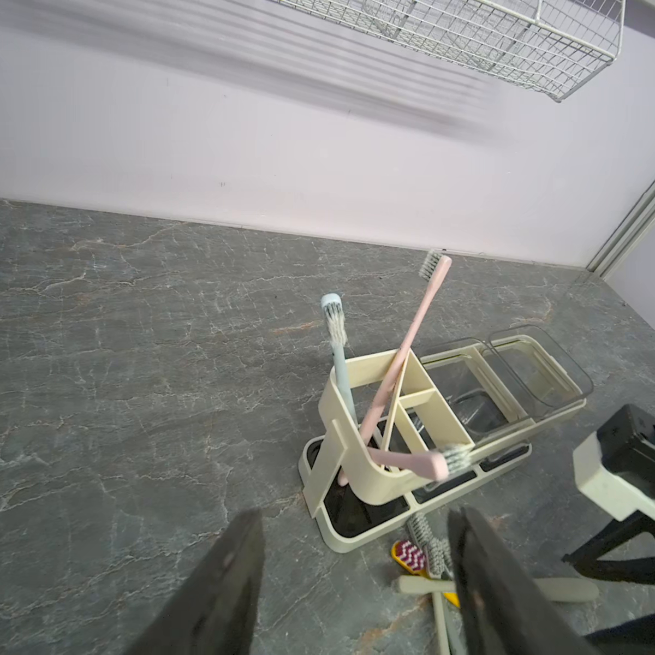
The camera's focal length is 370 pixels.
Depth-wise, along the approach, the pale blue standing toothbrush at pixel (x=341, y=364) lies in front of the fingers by 11.8 centimetres.
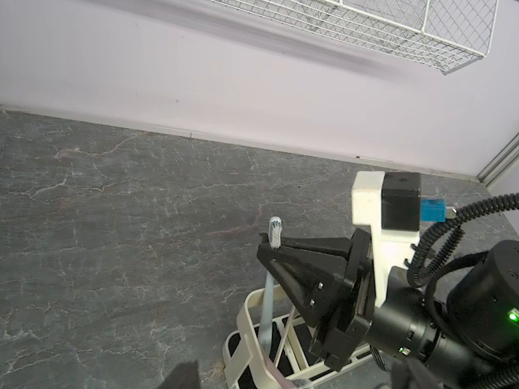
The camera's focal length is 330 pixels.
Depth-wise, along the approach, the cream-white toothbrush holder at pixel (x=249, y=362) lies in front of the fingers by 15.1 centimetres.
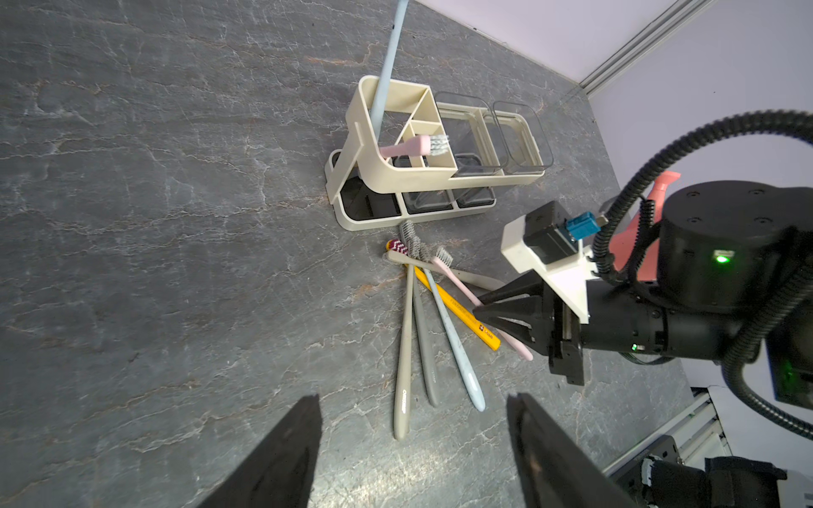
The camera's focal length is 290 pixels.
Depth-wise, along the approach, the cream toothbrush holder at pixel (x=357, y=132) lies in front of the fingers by 17.5 centimetres.
